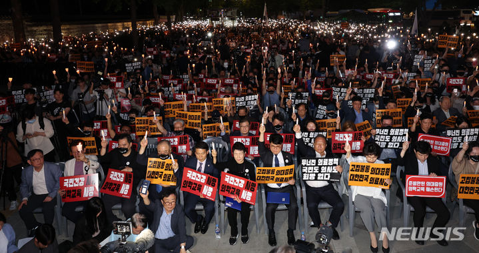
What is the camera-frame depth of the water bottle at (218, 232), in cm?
669.5
